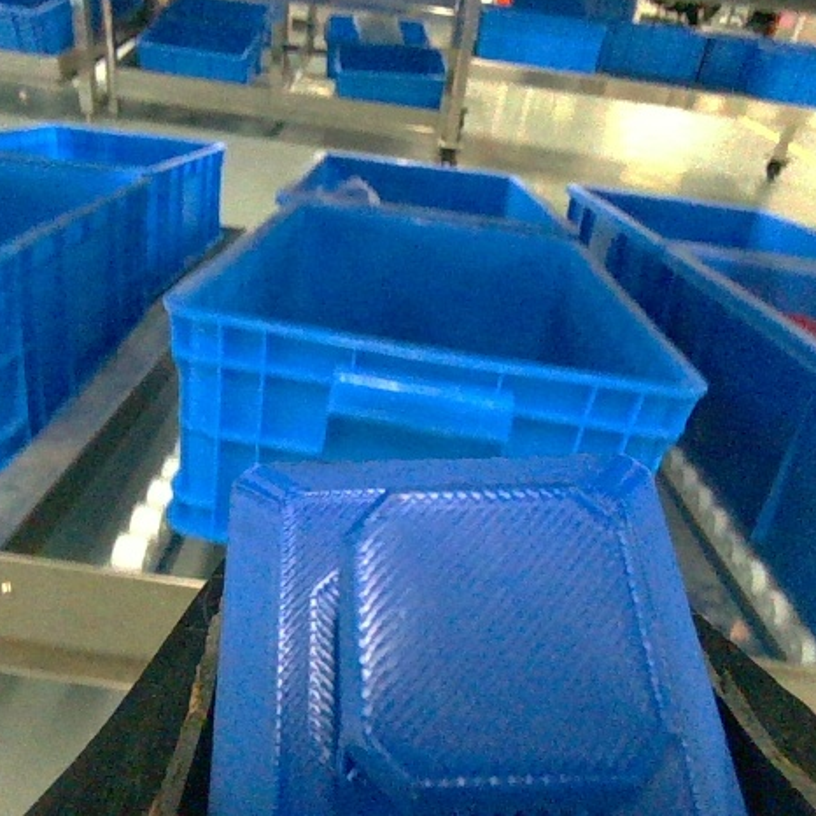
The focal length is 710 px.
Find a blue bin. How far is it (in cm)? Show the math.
Pixel: (422, 657)
Endpoints: (223, 636), (696, 636)
Size in pixels = 696 - 223 = 473 px
True size ~ 4.5 cm
Depth = focal length * true size / size in pixels = 710 * 4.5 / 473 = 6.8 cm
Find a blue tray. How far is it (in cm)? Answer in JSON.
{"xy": [352, 184], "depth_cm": 101.0}
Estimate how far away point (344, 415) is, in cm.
42.5
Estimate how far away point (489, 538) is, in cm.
6.5
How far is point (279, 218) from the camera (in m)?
0.69
